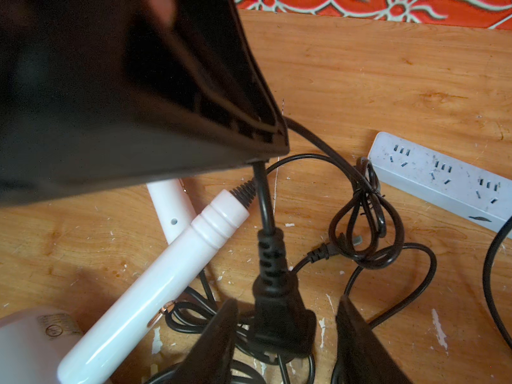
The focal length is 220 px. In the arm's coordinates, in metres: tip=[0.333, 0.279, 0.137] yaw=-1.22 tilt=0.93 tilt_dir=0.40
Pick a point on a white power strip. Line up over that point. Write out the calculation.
White power strip: at (474, 194)
Going straight down, the gripper lands at: (296, 306)
Error right in the image ≈ 0.177 m
Error up in the image ≈ 0.094 m
Image right, in the arm's axes = (cos(yaw), sin(yaw)) = (cos(-1.22), sin(-1.22)) = (0.344, -0.939)
Image up, in the arm's axes = (-sin(yaw), cos(yaw)) = (0.939, 0.344)
Move = error right * image right + error up * image up = 0.177 * (0.344, -0.939) + 0.094 * (0.939, 0.344) = (0.149, -0.134) m
New position = tip + move = (0.333, 0.279) + (0.149, -0.134) = (0.482, 0.145) m
Length of the move = sqrt(0.149^2 + (-0.134)^2) = 0.200 m
Lined up to begin with (within 0.02 m)? 0.200 >= 0.02, so no
